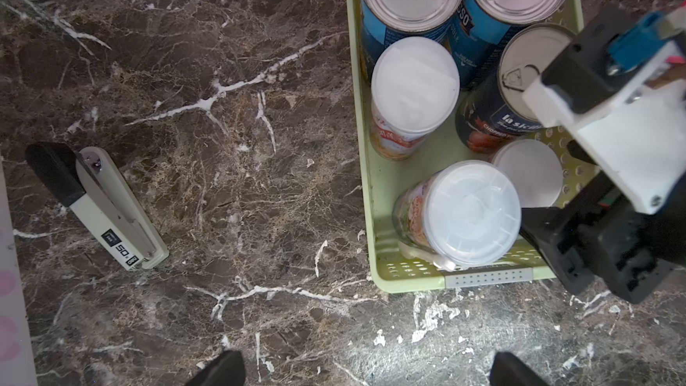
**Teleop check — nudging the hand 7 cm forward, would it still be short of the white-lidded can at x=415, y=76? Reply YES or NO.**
YES

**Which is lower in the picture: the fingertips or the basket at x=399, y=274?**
The fingertips are lower in the picture.

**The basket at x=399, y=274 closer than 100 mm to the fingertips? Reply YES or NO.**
NO

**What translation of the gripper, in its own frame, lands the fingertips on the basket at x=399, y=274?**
Using the gripper's own axes, the move from the fingertips to the basket at x=399, y=274 is 32 mm right, 71 mm down and 138 mm forward.

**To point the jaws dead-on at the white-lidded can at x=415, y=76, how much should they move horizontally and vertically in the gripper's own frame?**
Move the gripper 37 mm right and 87 mm up.

